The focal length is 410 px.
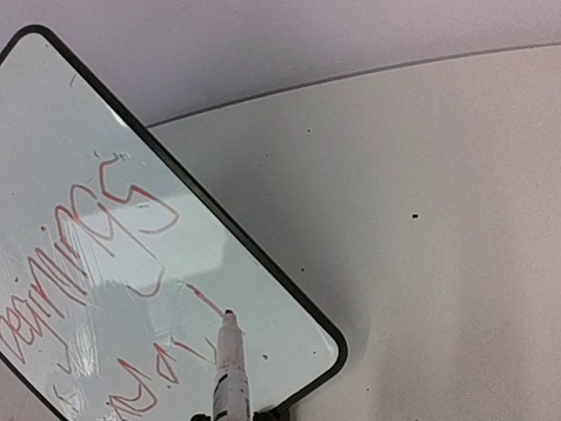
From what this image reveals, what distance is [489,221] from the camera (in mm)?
305

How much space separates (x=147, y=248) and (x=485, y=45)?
0.494 meters

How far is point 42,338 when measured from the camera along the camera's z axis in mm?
240

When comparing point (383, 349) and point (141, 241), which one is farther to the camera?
point (383, 349)

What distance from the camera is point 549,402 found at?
7.92 inches

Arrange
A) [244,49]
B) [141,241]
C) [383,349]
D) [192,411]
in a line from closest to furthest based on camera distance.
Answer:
[141,241], [192,411], [383,349], [244,49]

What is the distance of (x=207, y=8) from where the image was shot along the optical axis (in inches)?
20.51

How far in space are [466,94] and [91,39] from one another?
576 mm

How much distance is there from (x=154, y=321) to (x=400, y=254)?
0.199 m

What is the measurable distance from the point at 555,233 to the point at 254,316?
9.46 inches

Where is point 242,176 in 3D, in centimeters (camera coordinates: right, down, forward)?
(-4.4, -3.9, 47.3)

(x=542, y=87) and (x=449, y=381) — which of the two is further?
(x=542, y=87)

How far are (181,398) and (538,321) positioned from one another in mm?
251

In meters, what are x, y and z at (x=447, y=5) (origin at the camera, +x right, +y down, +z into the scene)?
(0.216, -0.258, 0.442)

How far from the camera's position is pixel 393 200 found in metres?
0.361

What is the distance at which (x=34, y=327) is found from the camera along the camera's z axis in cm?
23.9

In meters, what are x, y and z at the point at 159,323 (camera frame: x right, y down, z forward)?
(-0.074, 0.071, 0.236)

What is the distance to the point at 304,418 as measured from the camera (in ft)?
0.869

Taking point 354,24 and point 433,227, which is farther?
point 354,24

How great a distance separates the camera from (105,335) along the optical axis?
0.783 feet

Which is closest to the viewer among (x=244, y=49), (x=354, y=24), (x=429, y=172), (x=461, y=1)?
(x=429, y=172)

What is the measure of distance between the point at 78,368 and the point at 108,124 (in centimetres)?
16.9

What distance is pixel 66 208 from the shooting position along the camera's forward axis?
22.4cm
